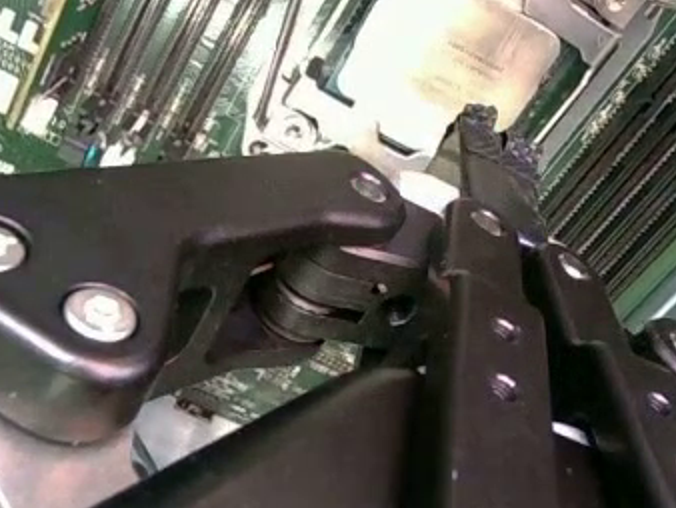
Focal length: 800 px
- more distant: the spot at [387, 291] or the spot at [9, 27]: The spot at [9, 27].
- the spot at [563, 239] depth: 21.6cm.
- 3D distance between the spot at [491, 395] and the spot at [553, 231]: 14.3cm.
